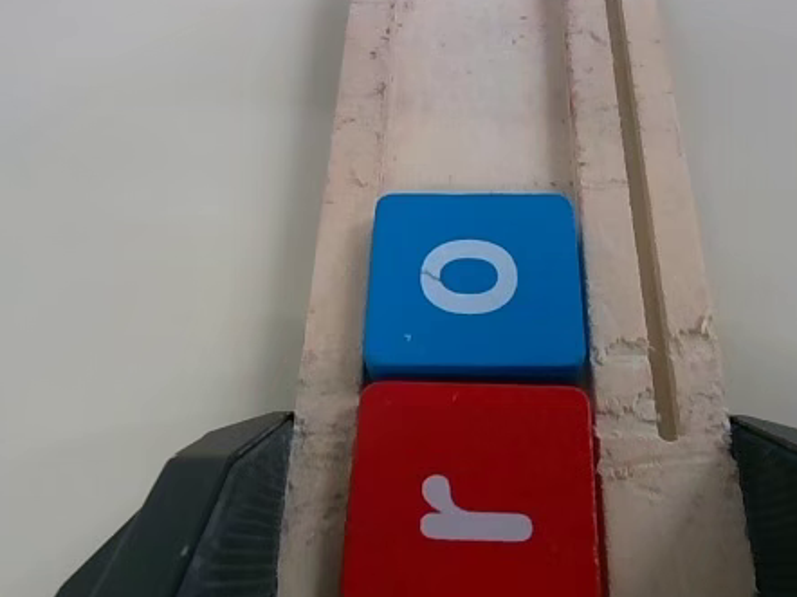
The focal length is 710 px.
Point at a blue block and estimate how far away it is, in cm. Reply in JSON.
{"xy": [473, 282], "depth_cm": 10.4}
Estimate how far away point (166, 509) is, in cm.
6.9
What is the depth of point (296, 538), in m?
0.09
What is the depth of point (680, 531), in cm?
9.2
